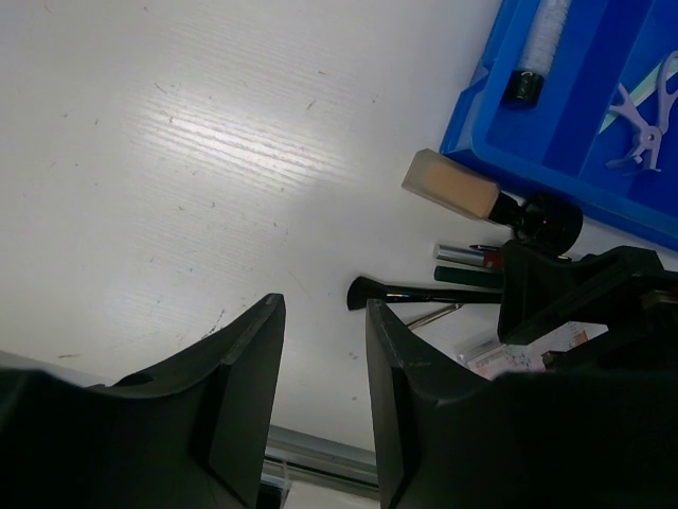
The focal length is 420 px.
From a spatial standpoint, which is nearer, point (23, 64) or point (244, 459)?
point (244, 459)

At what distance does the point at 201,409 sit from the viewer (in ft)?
0.218

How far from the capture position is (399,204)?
1.132 ft

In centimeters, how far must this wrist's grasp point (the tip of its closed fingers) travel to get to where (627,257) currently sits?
14.7

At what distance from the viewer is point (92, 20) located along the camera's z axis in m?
0.308

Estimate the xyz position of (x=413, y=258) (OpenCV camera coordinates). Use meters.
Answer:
(0.063, 0.000, 0.353)

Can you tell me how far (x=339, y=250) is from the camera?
34.8 centimetres

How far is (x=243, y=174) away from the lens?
0.334m

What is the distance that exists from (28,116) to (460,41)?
34.1 centimetres

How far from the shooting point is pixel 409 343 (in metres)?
0.097

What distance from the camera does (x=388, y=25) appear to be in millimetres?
321

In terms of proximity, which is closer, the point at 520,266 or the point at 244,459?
the point at 244,459

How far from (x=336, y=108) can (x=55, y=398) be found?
0.321 meters

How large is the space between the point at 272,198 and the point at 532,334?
0.702 feet

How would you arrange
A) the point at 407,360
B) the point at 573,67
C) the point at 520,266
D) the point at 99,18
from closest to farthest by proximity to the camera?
the point at 407,360 < the point at 520,266 < the point at 99,18 < the point at 573,67

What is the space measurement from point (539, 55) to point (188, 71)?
10.28 inches

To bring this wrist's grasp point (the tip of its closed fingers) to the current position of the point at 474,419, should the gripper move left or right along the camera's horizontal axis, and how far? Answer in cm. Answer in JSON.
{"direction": "right", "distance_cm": 1.9}

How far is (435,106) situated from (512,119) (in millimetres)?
63

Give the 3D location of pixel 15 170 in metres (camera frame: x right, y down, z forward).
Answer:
(-0.254, -0.069, 0.322)

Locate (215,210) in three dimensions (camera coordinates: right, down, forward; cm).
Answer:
(-10.0, -3.9, 33.7)

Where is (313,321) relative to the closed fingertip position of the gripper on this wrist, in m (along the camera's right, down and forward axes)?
(-0.016, 0.038, 0.208)

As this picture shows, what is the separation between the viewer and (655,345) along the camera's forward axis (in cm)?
20.1

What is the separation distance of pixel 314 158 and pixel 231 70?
3.62 inches

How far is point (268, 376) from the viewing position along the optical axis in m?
0.124

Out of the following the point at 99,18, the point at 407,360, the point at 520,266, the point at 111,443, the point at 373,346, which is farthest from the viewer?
the point at 99,18

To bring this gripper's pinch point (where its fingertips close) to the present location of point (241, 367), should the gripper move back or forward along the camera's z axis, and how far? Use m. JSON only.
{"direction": "back", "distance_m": 0.059}

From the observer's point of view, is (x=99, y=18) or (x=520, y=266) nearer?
(x=520, y=266)
